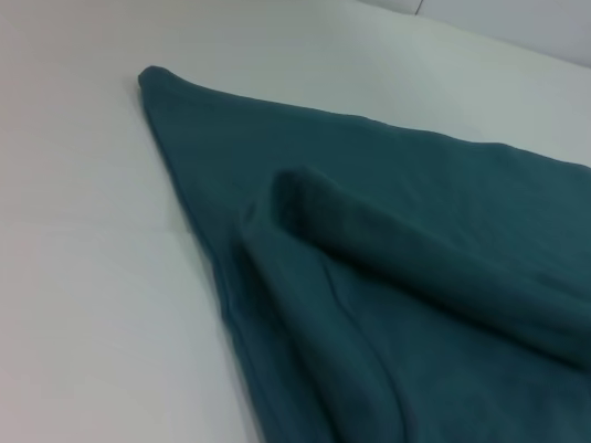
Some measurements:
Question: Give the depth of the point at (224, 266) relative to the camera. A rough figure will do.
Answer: 32 cm.

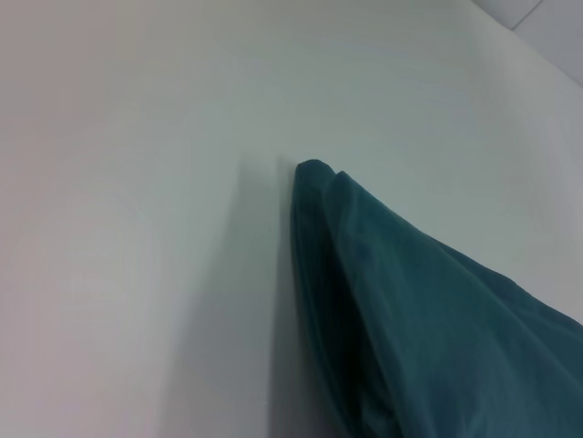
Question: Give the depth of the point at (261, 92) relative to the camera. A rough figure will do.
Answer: 36 cm.

